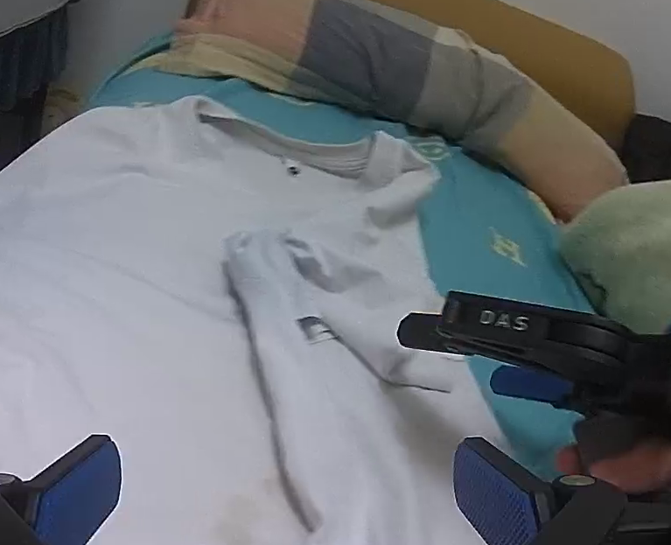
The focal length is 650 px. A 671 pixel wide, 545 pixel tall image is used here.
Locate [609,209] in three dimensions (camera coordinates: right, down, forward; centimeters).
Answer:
(26.7, -6.2, 59.5)

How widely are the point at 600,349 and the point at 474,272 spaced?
0.32 metres

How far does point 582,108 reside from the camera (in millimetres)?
1103

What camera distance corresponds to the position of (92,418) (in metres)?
0.29

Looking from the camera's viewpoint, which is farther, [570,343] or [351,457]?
[351,457]

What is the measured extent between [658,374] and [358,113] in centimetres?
61.5

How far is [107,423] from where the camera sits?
0.946 feet

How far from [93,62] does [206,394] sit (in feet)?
3.60

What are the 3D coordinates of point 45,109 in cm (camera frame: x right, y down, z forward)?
(-56.5, -32.6, 117.1)

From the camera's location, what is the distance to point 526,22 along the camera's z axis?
1.09 metres

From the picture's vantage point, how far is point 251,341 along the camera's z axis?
371 millimetres

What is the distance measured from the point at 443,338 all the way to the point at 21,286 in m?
0.23

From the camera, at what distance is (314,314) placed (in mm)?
375

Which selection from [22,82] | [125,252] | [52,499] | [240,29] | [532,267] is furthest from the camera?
[22,82]

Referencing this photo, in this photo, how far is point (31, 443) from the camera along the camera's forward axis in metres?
0.26

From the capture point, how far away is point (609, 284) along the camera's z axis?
584 mm

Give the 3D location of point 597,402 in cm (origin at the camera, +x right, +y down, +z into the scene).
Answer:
(11.8, 5.7, 27.1)

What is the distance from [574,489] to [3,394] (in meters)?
0.27

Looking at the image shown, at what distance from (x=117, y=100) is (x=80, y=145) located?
175mm

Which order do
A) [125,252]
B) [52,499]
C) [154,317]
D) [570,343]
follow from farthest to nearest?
[125,252] → [154,317] → [570,343] → [52,499]

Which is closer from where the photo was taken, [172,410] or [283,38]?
[172,410]

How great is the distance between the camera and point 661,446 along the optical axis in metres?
0.25

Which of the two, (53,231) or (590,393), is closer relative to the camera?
(590,393)
